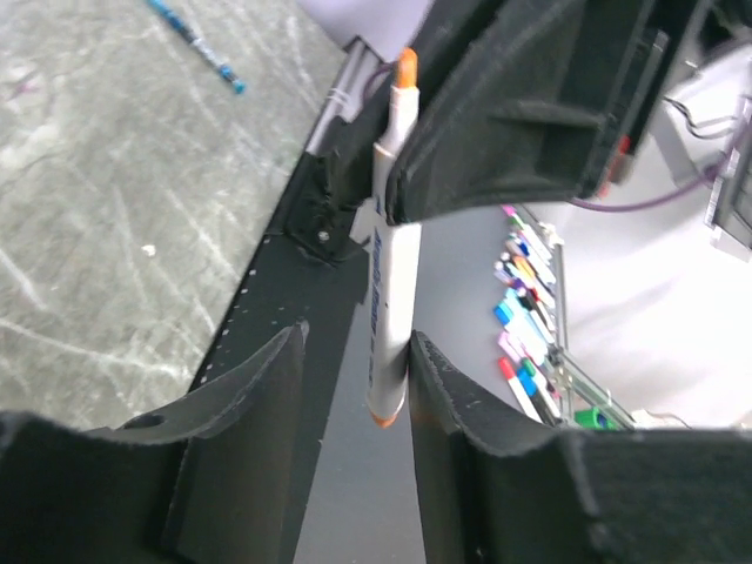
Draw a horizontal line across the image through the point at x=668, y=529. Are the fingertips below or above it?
The fingertips appear above the point at x=668, y=529 in the image.
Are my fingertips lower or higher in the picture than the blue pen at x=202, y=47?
In the picture, the fingertips appear lower than the blue pen at x=202, y=47.
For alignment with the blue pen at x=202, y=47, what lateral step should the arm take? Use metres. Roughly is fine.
To line the gripper up with the blue pen at x=202, y=47, it needs to move 0.17 metres to the left.
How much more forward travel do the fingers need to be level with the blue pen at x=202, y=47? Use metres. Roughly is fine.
The remaining forward travel before the fingers are even with the blue pen at x=202, y=47 is 0.38 metres.
